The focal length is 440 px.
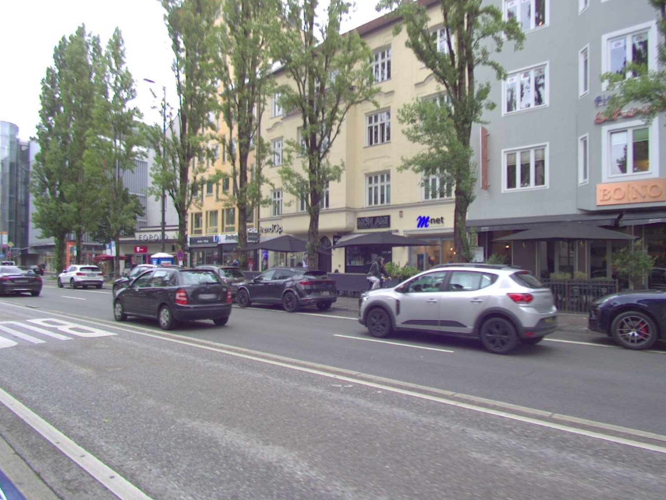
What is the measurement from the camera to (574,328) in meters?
7.15

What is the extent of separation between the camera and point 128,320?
1133cm

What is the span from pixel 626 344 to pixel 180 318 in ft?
29.6

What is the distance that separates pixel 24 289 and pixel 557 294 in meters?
21.9

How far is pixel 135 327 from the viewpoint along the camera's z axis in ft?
35.4

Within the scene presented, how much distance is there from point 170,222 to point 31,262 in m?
41.2

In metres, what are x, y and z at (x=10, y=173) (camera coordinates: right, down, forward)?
(-50.83, -11.67, 70.50)

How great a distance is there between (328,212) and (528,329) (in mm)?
21450

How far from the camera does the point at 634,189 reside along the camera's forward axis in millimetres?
17400

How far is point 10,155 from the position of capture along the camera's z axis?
231ft

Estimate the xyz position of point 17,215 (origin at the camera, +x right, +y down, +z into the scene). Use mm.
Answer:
(-50778, -5386, 71856)

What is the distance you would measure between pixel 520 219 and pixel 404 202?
682 centimetres

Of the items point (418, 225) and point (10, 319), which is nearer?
point (10, 319)

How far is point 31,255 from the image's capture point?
7210 cm

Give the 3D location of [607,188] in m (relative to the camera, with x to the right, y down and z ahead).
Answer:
(11.31, -2.45, 18.07)

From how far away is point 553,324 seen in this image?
280 inches

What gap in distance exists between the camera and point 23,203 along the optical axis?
78055 mm

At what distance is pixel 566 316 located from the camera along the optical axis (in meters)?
7.14

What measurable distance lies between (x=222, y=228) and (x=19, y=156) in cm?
5509

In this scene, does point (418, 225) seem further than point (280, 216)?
No

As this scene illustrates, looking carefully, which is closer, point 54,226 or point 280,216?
point 280,216

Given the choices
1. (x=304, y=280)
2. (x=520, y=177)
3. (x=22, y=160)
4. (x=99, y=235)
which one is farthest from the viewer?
(x=22, y=160)

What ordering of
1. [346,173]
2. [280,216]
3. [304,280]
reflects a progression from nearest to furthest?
1. [304,280]
2. [346,173]
3. [280,216]
